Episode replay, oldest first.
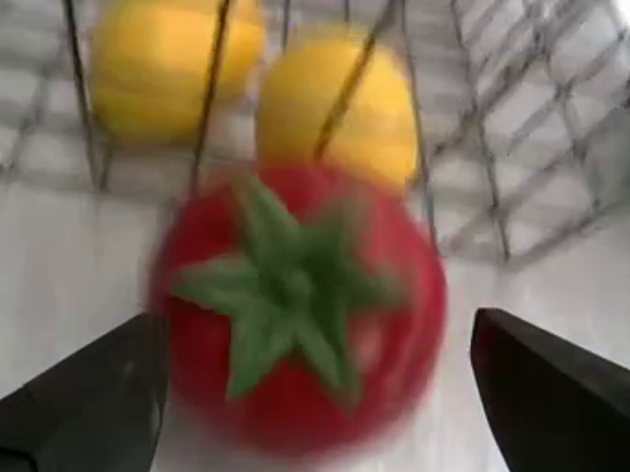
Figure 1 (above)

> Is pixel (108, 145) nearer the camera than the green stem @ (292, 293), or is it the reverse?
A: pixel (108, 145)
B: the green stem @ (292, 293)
B
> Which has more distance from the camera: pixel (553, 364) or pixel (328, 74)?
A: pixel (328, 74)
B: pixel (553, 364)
A
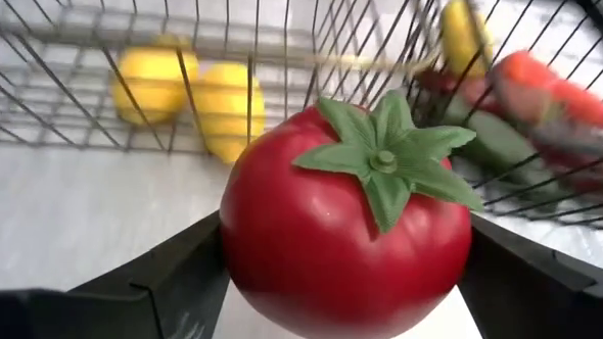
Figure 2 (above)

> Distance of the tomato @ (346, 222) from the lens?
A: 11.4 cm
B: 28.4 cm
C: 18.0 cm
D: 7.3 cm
D
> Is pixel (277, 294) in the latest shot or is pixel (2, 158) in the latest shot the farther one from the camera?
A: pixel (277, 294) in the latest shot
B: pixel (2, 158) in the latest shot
B
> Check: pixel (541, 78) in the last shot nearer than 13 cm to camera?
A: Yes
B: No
B
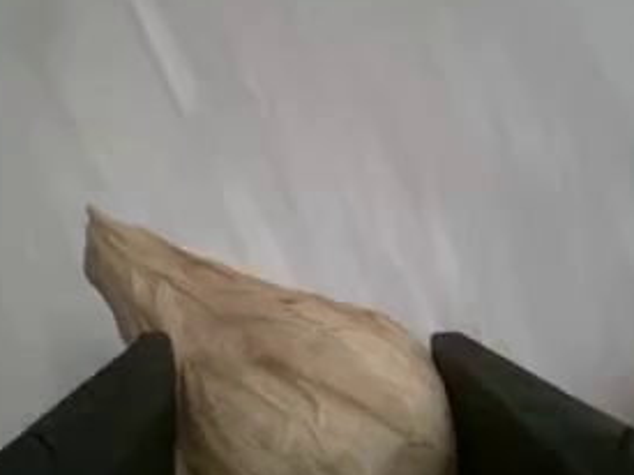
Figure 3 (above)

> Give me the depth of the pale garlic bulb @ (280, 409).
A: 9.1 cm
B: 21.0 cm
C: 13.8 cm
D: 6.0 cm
A
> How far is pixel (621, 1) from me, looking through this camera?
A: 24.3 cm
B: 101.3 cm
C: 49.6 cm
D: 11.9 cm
A
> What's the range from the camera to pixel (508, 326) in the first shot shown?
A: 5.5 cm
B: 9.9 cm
B
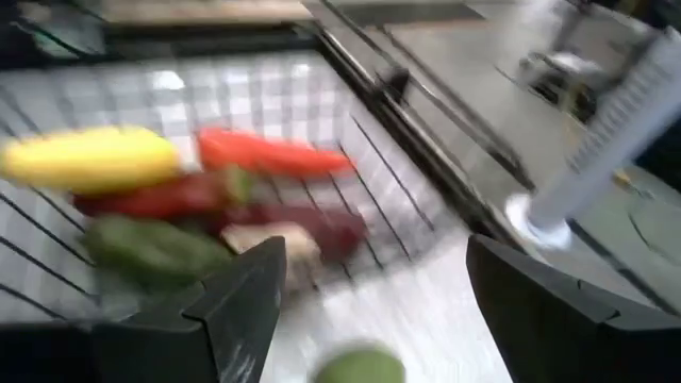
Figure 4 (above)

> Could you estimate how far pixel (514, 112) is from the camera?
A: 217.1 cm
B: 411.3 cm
A
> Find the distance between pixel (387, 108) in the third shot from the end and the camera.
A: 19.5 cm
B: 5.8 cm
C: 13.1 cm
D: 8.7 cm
D
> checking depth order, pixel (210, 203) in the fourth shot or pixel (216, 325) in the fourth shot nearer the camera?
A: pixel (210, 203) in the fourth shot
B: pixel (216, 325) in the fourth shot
B
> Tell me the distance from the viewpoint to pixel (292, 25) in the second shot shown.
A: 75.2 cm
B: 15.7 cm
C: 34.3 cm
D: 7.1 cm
C
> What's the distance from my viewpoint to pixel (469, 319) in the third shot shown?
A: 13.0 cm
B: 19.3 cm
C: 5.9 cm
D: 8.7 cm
B
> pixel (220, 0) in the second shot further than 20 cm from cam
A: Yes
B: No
A
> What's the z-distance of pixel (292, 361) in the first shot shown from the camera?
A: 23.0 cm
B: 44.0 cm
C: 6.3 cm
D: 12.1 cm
D
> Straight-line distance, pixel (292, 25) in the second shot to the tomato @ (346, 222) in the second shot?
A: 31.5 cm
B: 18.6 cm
A
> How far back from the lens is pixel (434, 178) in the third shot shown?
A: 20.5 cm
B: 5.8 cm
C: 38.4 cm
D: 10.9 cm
A
